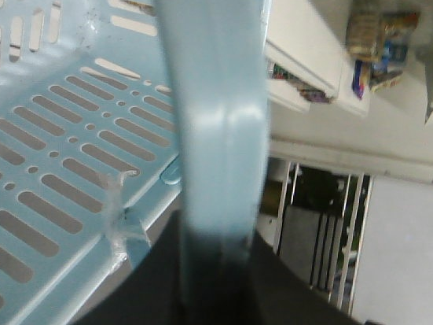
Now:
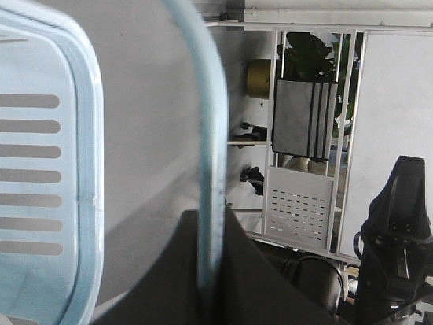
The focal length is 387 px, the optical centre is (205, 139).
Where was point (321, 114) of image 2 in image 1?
[327, 244]
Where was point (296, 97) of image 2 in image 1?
[303, 225]
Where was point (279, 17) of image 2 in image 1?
[293, 149]
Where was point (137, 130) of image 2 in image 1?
hidden
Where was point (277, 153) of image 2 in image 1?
hidden
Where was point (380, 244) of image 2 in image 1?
moved
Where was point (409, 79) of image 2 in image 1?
[412, 227]
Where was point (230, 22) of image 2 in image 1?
hidden
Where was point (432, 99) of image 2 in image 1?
out of view
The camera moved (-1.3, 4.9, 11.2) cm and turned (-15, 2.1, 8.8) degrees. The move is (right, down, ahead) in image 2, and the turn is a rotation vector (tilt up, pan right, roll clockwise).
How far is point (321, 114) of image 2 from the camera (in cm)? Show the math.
In image 1: (327, 244)
Lens distortion: small
Corrected for the turn = (327, 244) rotated by (15, -2.1, -8.8) degrees = (315, 122)
Parallax in y = 122 - 114 = 8 px, too small to triangulate
Depth: about 191.2 cm
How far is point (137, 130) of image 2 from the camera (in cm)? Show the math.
In image 1: hidden, so can't triangulate
Depth: about 154.0 cm
